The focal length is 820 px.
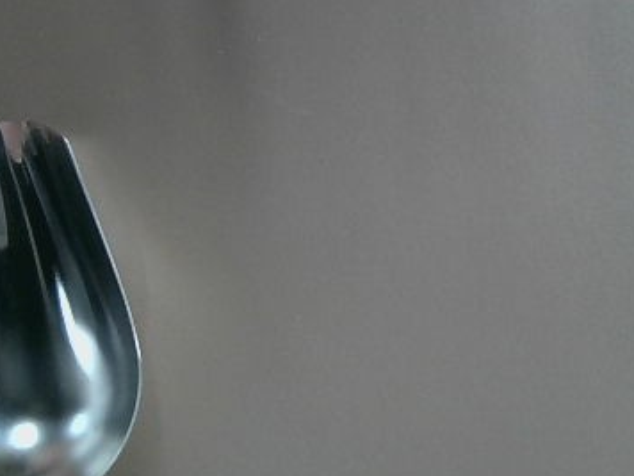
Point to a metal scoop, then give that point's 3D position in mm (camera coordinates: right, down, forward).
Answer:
(0, 334), at (-117, 36, 304)

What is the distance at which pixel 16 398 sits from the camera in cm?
30.5

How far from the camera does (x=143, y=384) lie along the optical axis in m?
0.335

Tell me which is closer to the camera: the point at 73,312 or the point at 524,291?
the point at 73,312

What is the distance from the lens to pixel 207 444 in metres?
0.338

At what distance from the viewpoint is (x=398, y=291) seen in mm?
341

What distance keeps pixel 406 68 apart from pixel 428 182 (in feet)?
0.156

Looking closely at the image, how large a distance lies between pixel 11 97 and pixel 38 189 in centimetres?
4.4

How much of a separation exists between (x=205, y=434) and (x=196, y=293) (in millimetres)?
58

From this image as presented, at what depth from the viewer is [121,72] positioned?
32.7cm

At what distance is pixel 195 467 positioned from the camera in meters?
0.338

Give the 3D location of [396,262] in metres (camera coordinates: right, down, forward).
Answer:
(0.033, 0.010, 0.340)

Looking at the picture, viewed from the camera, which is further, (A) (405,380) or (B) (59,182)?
(A) (405,380)

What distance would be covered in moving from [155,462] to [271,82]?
16.2 centimetres

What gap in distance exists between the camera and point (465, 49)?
337mm

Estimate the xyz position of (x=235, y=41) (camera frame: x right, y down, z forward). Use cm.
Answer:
(-3.3, -7.9, 32.9)

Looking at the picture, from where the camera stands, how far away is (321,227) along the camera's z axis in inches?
13.26
